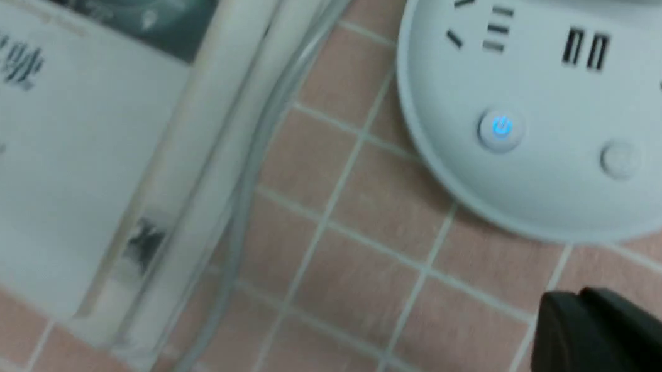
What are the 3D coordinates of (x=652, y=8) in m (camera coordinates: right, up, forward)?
(0.114, 0.063, 0.195)

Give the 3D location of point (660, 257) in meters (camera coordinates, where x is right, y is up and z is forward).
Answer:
(0.131, -0.029, 0.219)

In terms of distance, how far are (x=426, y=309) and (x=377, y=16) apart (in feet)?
0.416

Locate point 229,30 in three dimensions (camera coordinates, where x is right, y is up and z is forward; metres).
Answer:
(-0.039, 0.060, 0.225)

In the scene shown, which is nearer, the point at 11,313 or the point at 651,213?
the point at 651,213

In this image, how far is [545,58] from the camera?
202 millimetres

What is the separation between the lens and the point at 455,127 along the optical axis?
208mm

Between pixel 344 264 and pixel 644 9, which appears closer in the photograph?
pixel 644 9

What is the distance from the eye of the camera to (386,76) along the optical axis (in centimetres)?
24.3

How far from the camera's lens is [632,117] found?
7.68 inches

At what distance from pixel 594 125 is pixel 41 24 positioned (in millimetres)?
215

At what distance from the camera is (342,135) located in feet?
0.805

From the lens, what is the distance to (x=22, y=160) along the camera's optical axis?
232 mm

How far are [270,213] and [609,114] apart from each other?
0.141 meters

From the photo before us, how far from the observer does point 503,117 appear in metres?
0.202

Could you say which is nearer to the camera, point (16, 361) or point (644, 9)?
point (644, 9)

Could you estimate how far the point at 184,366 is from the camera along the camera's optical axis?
0.251 meters

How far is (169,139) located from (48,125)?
0.048m

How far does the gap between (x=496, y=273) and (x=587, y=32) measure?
0.326 ft

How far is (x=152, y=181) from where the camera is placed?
227 mm

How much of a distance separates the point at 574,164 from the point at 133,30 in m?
0.173
